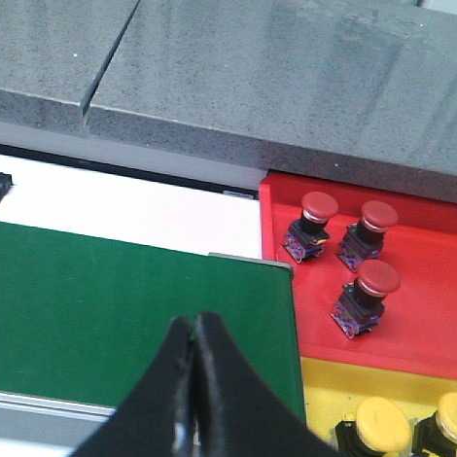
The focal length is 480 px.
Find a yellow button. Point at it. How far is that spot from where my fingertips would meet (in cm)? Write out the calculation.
Where the fingertips would meet: pixel (202, 353), depth ≈ 11.7 cm
Yellow button: pixel (382, 423), depth ≈ 32.9 cm
Forward = object depth − fingertip depth = 32.9 − 11.7 = 21.2 cm
Right of the fingertips ≈ 12.8 cm
Down from the fingertips ≈ 10.5 cm
Straight-line distance = √(forward² + right² + down²) = √(21.2² + 12.8² + 10.5²) = 26.9 cm
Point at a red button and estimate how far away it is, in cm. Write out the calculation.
Position in the image: (320, 204)
Edge pixels: (302, 205), (337, 205)
Apparent span = 337 − 302 = 35 px
Physical span ≈ 3.6 cm
Depth = focal length × physical span / apparent span = 480 × 3.6 / 35 = 49.4 cm
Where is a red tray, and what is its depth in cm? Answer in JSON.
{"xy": [440, 328], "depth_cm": 49.5}
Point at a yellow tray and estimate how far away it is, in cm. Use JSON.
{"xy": [334, 386], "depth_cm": 42.3}
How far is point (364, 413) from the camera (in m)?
0.333
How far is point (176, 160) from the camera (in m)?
0.580
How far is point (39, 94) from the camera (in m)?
0.521
